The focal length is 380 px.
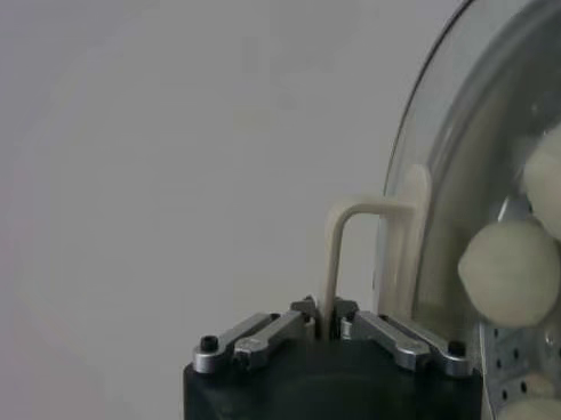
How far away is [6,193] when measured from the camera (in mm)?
585

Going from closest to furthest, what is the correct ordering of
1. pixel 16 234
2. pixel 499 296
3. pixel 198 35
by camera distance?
pixel 499 296 < pixel 198 35 < pixel 16 234

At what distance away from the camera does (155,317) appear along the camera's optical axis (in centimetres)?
60.4

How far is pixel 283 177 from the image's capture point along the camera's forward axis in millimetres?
569

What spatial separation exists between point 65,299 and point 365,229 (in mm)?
478

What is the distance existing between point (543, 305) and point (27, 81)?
67.5 centimetres

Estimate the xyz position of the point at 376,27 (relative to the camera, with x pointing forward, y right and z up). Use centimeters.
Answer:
(53.7, 14.0, 26.5)

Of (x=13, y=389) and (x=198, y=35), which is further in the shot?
(x=13, y=389)

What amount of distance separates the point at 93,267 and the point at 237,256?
222 mm

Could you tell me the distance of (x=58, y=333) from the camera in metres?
0.614

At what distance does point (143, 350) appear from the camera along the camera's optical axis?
0.611m

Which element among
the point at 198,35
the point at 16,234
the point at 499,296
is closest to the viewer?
the point at 499,296

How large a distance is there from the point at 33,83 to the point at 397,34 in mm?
529

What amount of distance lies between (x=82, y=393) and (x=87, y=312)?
0.139 meters

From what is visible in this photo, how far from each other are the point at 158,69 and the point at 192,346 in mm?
425

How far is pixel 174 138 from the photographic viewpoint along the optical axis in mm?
566

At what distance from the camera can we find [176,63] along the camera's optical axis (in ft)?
1.812

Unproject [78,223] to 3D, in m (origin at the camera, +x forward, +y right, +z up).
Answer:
(0.588, -0.304, -0.020)

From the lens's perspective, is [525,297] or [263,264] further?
[263,264]

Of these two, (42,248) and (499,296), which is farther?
(42,248)

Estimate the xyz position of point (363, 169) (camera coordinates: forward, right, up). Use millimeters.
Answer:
(564, 127, 61)

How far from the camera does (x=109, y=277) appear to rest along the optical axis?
23.54 inches

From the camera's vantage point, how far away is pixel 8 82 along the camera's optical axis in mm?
563
